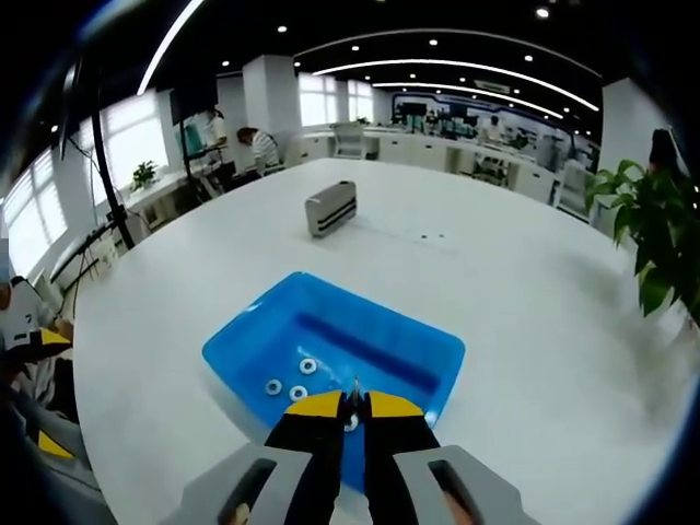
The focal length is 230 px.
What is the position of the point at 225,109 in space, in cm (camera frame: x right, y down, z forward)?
(-238.3, -317.9, 296.1)

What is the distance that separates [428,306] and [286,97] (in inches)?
179.57

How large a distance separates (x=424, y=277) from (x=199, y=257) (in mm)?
379

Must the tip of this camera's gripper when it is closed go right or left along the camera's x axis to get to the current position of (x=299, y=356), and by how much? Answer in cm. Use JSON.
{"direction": "left", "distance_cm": 5.4}

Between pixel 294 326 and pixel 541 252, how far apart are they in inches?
17.94

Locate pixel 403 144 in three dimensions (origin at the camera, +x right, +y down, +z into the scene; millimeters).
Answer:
(547, -1478, 2190)

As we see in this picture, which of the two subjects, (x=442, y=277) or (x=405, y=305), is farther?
(x=442, y=277)

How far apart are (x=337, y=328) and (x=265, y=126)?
411.7 cm

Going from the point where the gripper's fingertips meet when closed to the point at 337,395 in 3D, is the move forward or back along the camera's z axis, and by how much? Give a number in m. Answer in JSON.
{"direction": "back", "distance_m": 0.028}

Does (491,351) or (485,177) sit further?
(485,177)

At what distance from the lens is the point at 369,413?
79 mm

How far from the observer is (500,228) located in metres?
0.409

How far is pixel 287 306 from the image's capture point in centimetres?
21.8

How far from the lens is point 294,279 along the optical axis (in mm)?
214

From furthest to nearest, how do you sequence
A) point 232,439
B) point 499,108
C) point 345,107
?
point 345,107, point 499,108, point 232,439

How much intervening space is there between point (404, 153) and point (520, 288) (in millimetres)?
2444

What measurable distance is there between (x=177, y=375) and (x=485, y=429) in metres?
0.297

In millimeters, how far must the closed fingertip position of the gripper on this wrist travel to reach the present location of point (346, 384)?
63

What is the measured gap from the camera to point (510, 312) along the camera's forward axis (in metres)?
0.234

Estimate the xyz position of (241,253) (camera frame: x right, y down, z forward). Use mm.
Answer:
(-188, -44, 354)

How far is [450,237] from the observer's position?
371 mm

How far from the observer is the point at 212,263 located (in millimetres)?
336

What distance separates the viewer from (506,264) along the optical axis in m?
0.310

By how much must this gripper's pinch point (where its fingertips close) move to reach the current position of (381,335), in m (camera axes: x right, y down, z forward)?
(0.019, -0.015, 0.064)

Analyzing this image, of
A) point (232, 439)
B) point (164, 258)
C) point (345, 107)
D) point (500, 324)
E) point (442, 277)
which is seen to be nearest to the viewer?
point (232, 439)

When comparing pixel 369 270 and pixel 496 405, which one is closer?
pixel 496 405

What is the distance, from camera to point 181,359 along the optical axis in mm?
193
